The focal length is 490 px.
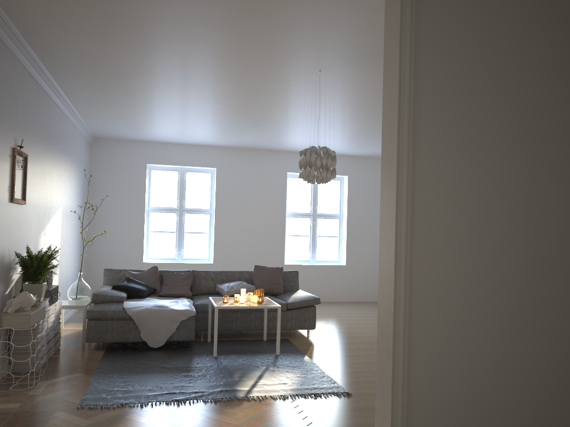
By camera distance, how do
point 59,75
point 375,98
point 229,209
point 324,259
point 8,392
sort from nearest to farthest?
point 8,392
point 59,75
point 375,98
point 229,209
point 324,259

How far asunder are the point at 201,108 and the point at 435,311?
4854 millimetres

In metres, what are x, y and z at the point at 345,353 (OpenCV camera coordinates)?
(0.64, 1.40, 5.21)

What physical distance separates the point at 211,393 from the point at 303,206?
601 centimetres

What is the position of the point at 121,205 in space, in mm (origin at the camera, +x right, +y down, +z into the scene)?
(-2808, -262, 8456)

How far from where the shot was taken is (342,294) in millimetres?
9375

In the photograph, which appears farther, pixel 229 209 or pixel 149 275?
pixel 229 209

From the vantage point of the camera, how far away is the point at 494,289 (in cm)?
200

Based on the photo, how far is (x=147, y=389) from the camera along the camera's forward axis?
3821mm

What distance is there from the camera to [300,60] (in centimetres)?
437

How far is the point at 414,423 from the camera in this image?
191 cm

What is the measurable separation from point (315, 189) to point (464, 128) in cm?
752

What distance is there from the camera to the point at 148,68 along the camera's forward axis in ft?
15.5

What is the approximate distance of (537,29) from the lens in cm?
208

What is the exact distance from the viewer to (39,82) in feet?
16.1

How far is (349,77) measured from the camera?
479cm

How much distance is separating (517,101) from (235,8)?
2.12m

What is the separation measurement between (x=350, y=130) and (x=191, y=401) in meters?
4.78

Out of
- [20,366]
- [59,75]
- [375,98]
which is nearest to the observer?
[20,366]

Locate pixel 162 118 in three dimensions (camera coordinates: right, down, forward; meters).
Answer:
(-1.67, -1.41, 6.76)

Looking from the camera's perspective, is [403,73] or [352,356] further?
[352,356]

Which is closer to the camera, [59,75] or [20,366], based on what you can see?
[20,366]

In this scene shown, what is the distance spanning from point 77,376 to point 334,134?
16.3ft
